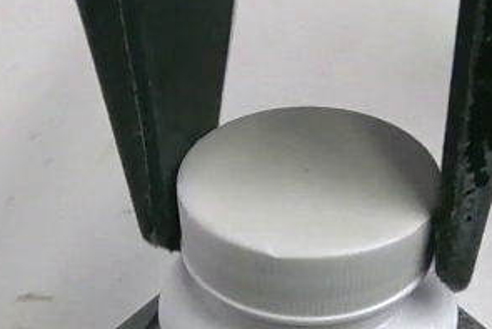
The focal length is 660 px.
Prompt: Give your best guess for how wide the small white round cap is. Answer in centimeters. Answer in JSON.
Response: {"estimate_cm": 3.4}

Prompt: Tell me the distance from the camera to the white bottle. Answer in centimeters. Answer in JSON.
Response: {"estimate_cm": 8.8}

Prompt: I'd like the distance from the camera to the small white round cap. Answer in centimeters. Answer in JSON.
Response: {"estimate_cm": 9.0}

